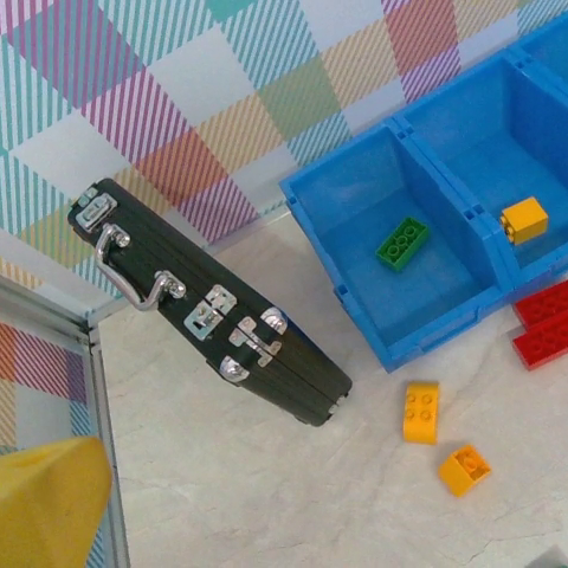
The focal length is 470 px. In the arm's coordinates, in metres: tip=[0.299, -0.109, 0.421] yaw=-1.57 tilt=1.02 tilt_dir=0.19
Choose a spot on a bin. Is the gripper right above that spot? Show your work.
Bin: at (485, 220)
Going straight down, the gripper lands at: (466, 535)
Offset right in the image ≈ 0.062 m
Offset up in the image ≈ 0.258 m
Image right, in the arm's axes = (cos(yaw), sin(yaw)) = (cos(-1.57), sin(-1.57)) = (0.001, -1.000)
Image up, in the arm's axes = (-sin(yaw), cos(yaw)) = (1.000, 0.001)
Move = offset right · image right + offset up · image up = 0.062 · (0.001, -1.000) + 0.258 · (1.000, 0.001) = (0.258, -0.062) m
Goal = tip + move = (0.299, -0.109) + (0.258, -0.062) = (0.557, -0.171) m
Length of the move = √(0.258² + (-0.062)²) = 0.265 m
Lined up (within 0.02 m)? 0.265 ≥ 0.02, so no
